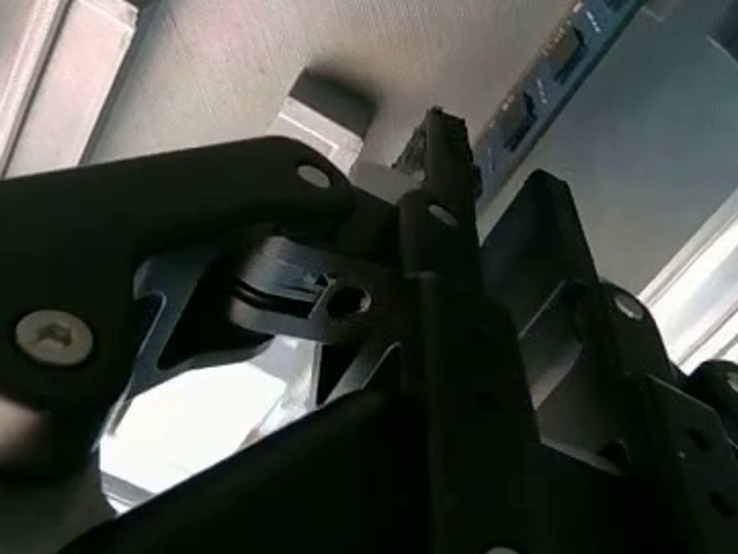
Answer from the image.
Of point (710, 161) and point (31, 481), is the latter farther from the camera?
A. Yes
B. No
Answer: B. No
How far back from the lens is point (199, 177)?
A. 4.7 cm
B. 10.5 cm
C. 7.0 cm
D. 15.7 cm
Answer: B. 10.5 cm
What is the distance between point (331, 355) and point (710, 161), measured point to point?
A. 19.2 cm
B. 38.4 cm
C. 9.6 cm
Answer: C. 9.6 cm
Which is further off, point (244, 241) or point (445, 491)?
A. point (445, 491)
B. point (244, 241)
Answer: B. point (244, 241)
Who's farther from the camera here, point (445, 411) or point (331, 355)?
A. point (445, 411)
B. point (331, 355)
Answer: B. point (331, 355)
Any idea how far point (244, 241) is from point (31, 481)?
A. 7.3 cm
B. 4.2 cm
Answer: B. 4.2 cm
